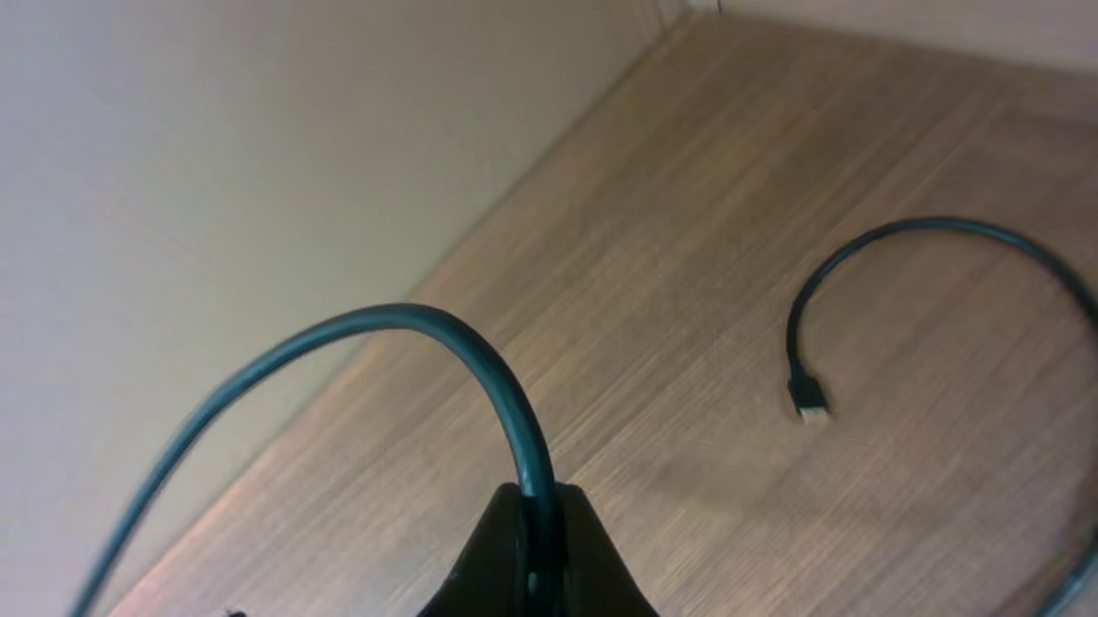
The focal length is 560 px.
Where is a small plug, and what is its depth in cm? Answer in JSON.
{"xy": [810, 401], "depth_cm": 30.0}
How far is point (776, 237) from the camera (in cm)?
36.1
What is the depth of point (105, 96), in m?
0.329
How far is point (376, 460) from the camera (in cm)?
43.7
